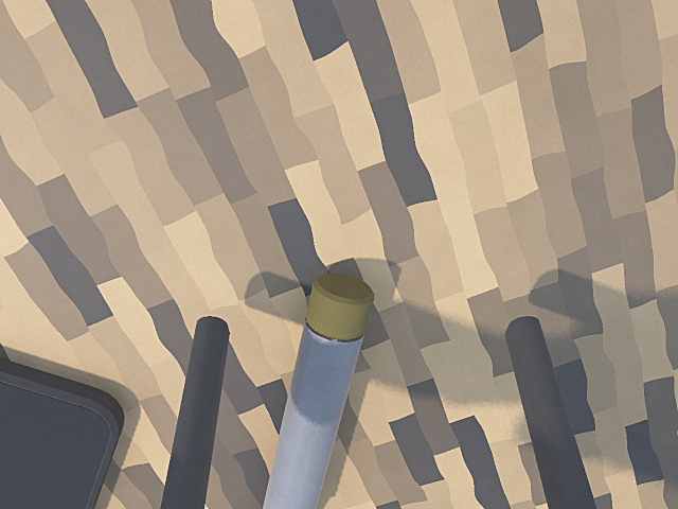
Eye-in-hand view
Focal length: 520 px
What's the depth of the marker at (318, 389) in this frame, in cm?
It's 13.5 cm away.

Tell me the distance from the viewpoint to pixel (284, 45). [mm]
About 118 mm from the camera.

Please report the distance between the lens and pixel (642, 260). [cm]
I'd say 14.2 cm.

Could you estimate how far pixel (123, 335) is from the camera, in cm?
Looks like 14.5 cm.

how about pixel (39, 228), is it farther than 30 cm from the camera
nope

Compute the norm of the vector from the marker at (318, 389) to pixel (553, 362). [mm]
roughly 71 mm

